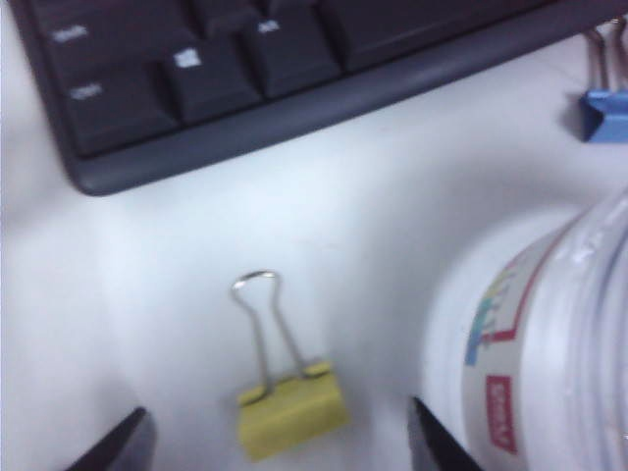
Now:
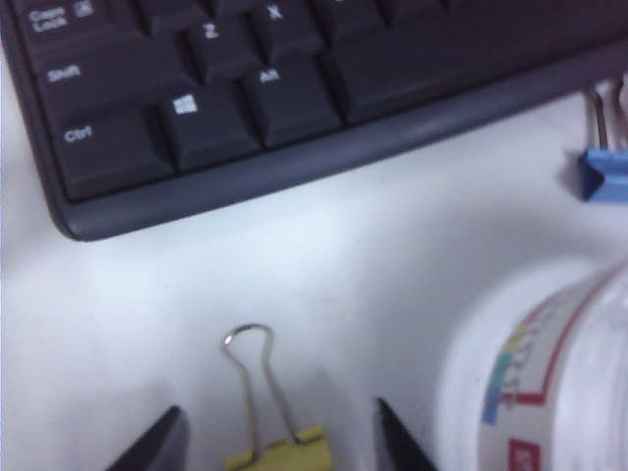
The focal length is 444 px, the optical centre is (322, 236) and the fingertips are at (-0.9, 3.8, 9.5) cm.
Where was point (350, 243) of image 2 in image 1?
[352, 193]
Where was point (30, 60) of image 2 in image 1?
[38, 21]
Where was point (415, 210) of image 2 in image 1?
[416, 158]
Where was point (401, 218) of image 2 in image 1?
[403, 167]
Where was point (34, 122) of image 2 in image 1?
[43, 82]
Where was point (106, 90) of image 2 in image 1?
[111, 49]
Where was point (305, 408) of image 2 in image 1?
[311, 346]
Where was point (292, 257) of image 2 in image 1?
[296, 208]
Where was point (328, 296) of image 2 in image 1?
[330, 245]
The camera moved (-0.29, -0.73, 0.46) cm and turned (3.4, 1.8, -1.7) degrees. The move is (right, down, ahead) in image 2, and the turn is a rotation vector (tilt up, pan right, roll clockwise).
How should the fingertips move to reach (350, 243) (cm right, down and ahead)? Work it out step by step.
In image 1: (352, 193)
Lens distortion: small
Corrected for the turn = (352, 193) rotated by (-3.4, -1.8, 1.7) degrees = (339, 220)
Parallax in y = 220 − 243 = -23 px
Pixels from centre = 220 − 236 = -16 px
Depth = (focal length × move down − pixels from centre × move ahead) / parallax = (444 × (-0.73) − (-16) × 0.46) / (-23) = (-324.12 − (-7.36)) / (-23) = -316.76 / (-23) = 13.8 cm
Right of the camera = (x − centre x) × depth / focal length = (350 − 322) × 13.8 / 444 = 0.9 cm
Down from the camera = (y − centre y) × depth / focal length = (243 − 236) × 13.8 / 444 = 0.2 cm
Offset = (right, down, depth) − fingertips = (0.9, 0.2, 13.8) − (-0.9, 3.8, 9.5) = (1.8, -3.6, 4.3) cm
Between the fingers? no
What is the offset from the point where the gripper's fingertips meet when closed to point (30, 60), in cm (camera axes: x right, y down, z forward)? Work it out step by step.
In image 1: (38, 21)
Lens distortion: small
Corrected for the turn = (38, 21) rotated by (-3.4, -1.8, 1.7) degrees = (32, 40)
Parallax in y = 40 − 60 = -20 px
Pixels from centre = 40 − 236 = -196 px
Depth = (focal length × move down − pixels from centre × move ahead) / parallax = (444 × (-0.73) − (-196) × 0.46) / (-20) = (-324.12 − (-90.16)) / (-20) = -233.96 / (-20) = 11.7 cm
Right of the camera = (x − centre x) × depth / focal length = (30 − 322) × 11.7 / 444 = -7.7 cm
Down from the camera = (y − centre y) × depth / focal length = (60 − 236) × 11.7 / 444 = -4.6 cm
Offset = (right, down, depth) − fingertips = (-7.7, -4.6, 11.7) − (-0.9, 3.8, 9.5) = (-6.8, -8.4, 2.2) cm
Between the fingers? no
